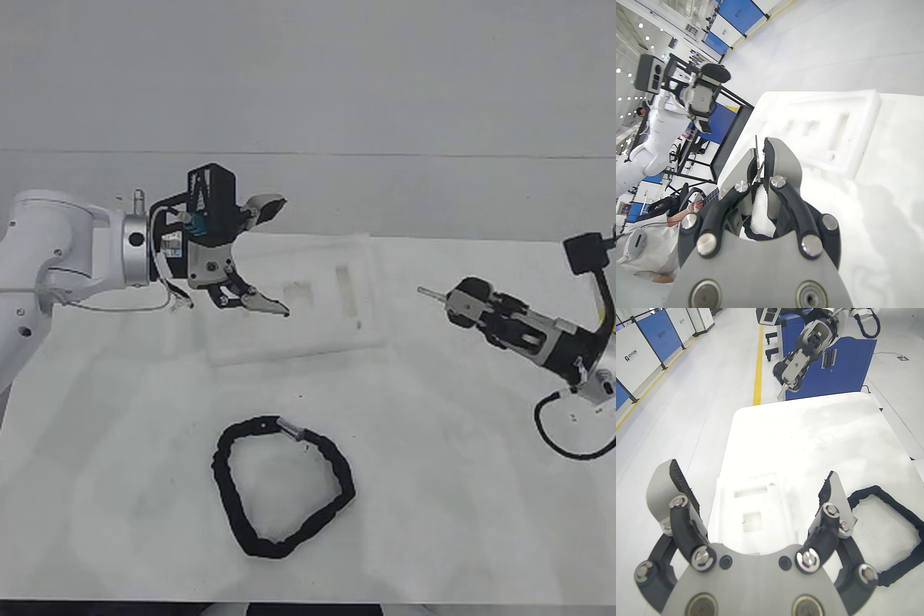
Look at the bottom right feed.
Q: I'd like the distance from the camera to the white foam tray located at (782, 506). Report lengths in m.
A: Roughly 0.366 m
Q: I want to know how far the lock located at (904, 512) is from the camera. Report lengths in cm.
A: Roughly 33.2 cm
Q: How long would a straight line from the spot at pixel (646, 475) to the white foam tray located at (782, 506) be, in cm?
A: Roughly 167.9 cm
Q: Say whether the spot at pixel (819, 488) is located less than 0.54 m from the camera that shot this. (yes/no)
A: Yes
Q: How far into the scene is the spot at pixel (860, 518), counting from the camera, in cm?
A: Roughly 35.6 cm
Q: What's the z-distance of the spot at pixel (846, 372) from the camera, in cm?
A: Roughly 107.9 cm
